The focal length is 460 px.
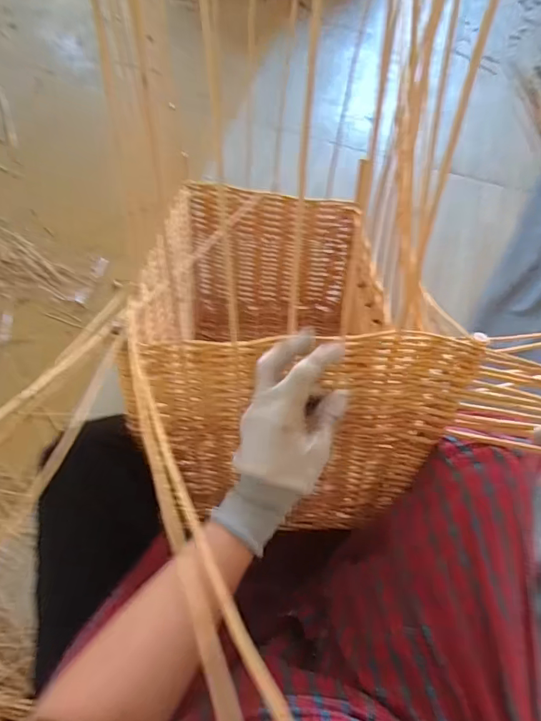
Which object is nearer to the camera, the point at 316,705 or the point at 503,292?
the point at 316,705

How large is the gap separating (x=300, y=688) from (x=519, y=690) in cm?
20.0

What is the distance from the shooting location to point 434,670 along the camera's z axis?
0.43m

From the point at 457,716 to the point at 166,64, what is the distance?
1.99 metres

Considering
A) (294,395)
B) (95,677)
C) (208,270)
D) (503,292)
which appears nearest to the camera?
(95,677)

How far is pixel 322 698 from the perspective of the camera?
430 mm

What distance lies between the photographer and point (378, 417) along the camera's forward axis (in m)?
0.53

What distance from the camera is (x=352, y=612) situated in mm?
518

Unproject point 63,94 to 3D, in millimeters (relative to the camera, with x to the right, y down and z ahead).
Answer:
(-566, -728, 1255)

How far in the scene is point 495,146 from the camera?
136.2cm

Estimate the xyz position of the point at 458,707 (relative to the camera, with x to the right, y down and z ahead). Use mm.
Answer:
(168, 311, 412)

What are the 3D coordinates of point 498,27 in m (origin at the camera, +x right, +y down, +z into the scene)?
(0.786, -1.150, 1.585)

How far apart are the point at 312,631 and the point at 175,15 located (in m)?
1.84

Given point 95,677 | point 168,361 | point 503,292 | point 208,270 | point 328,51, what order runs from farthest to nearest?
1. point 328,51
2. point 503,292
3. point 208,270
4. point 168,361
5. point 95,677

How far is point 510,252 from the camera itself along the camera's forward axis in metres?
1.13

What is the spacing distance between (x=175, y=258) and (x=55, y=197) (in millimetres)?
677

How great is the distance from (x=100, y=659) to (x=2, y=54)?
1693mm

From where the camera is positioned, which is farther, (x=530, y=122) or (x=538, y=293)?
(x=530, y=122)

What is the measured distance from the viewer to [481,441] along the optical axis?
50.2cm

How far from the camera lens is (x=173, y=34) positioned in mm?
1589

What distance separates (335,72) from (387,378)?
1.23 meters

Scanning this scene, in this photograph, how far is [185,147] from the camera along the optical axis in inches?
66.41

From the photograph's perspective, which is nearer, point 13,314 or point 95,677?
point 95,677
